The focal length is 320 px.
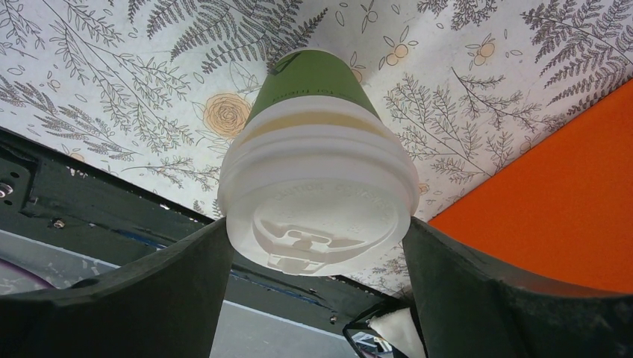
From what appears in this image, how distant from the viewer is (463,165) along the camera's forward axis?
294 mm

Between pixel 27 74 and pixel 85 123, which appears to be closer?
pixel 27 74

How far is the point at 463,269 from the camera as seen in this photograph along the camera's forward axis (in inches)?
3.35

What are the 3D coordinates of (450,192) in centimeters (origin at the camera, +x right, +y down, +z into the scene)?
(12.9, 1.0, 31.6)

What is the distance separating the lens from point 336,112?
12.9 cm

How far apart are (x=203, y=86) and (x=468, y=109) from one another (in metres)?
0.204

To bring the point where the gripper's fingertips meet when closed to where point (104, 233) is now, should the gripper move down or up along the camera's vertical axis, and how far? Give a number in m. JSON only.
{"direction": "down", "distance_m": 0.033}

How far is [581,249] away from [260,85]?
0.255 m

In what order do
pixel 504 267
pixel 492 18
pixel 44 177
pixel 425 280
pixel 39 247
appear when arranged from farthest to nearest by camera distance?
pixel 39 247 → pixel 44 177 → pixel 492 18 → pixel 425 280 → pixel 504 267

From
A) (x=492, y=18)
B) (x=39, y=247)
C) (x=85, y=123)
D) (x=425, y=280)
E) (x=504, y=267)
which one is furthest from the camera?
(x=39, y=247)

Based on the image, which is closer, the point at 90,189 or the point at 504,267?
the point at 504,267

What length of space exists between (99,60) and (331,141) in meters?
0.196

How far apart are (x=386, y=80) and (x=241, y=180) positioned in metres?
0.157

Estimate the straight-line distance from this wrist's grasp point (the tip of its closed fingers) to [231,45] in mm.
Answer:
141

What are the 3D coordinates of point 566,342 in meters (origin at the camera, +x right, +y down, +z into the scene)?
(0.042, 0.027, 0.054)

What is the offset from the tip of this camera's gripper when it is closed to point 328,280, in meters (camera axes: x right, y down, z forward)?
(0.012, 0.106, 0.259)

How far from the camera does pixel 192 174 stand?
0.287 meters

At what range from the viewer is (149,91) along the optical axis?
0.766 feet

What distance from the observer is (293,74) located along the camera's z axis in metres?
0.174

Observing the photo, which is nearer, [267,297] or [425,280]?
[425,280]

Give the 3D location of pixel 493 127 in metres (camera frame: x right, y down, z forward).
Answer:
(0.146, -0.046, 0.269)

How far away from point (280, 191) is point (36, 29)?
0.212m

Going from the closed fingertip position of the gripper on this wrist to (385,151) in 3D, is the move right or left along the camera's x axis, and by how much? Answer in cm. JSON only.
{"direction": "right", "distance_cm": 2.6}

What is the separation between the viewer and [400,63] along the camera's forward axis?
0.229 m

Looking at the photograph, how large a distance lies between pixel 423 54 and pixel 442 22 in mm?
22

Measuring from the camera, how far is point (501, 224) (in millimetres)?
277

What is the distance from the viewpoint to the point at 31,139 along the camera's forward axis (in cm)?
25.5
